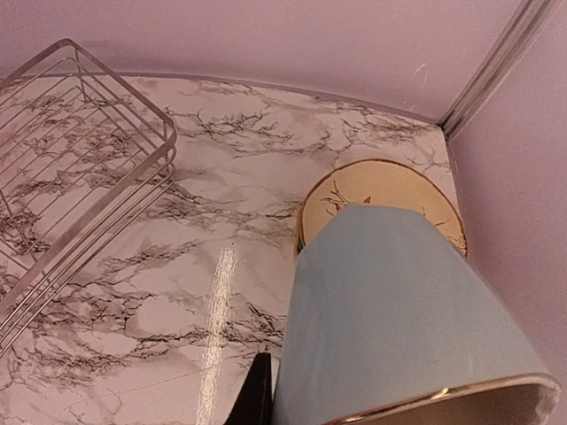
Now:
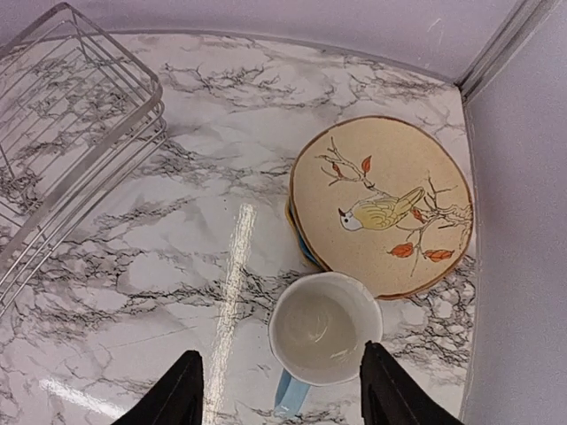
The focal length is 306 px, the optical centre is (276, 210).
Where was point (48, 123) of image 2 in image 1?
[46, 161]
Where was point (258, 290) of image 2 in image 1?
[270, 329]
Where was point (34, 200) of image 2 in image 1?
[33, 240]
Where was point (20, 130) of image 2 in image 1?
[17, 167]
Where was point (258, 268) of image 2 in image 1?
[269, 308]
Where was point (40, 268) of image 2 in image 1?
[41, 311]
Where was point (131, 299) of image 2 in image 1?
[141, 343]
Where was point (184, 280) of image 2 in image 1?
[196, 322]
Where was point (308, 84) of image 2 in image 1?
[305, 130]
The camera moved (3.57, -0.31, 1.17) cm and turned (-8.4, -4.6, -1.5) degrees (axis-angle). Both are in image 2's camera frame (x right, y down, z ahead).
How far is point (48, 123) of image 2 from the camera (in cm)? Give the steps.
Same point in image 1: (46, 161)
Lens distortion: too large to triangulate
Estimated depth ≈ 36.2 cm
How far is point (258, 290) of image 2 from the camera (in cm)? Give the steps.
Same point in image 1: (270, 329)
Lens distortion: too large to triangulate
Estimated depth ≈ 31.2 cm
